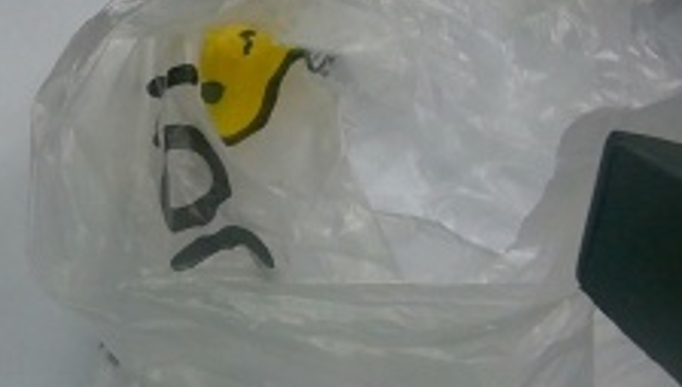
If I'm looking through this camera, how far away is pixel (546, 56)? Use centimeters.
Its depth is about 29.1 cm.
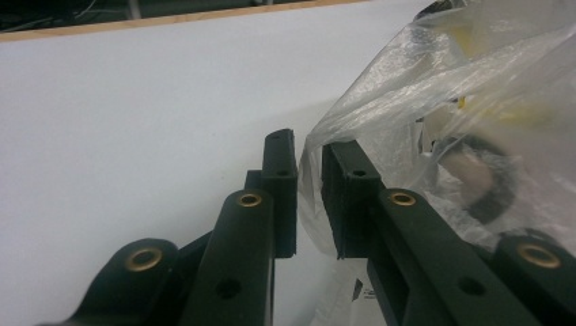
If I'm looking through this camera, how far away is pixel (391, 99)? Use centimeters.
Its depth is about 12.7 cm.
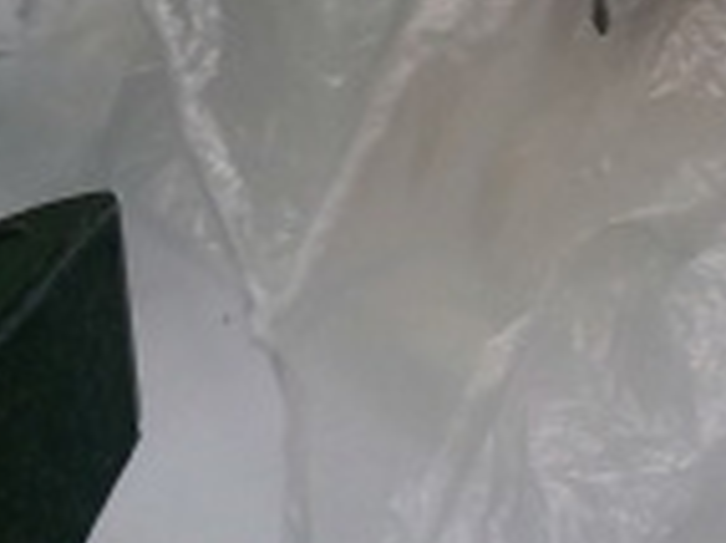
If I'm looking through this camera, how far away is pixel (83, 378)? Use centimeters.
Its depth is about 8.5 cm.
